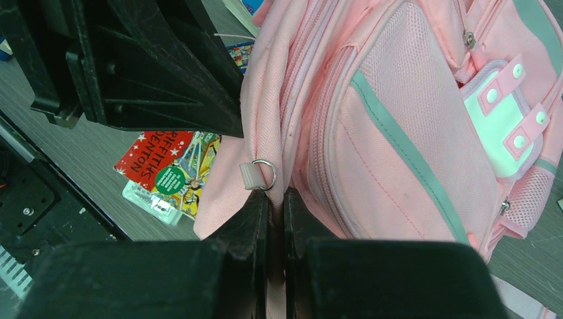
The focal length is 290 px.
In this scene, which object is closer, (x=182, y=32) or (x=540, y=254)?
(x=182, y=32)

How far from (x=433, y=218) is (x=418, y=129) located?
0.059m

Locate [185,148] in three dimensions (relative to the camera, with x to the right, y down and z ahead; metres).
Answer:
(-0.109, -0.013, 0.321)

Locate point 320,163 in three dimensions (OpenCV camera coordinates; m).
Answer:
(0.017, 0.002, 0.135)

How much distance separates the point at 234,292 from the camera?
0.146 feet

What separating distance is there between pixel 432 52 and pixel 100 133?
40.6 cm

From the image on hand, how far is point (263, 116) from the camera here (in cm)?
12.7

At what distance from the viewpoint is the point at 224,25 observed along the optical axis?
414mm

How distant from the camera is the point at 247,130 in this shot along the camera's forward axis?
0.439 feet

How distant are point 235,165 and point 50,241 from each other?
1.145 feet

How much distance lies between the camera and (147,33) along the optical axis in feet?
0.366

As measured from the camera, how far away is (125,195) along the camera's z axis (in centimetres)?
35.0

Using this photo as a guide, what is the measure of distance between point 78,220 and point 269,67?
371mm

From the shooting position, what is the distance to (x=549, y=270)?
1.106 ft

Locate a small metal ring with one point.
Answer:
[264,174]

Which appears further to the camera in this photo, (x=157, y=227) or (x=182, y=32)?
(x=157, y=227)

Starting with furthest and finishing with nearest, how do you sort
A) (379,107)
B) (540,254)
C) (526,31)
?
(540,254), (526,31), (379,107)

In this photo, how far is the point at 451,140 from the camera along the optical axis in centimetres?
19.9
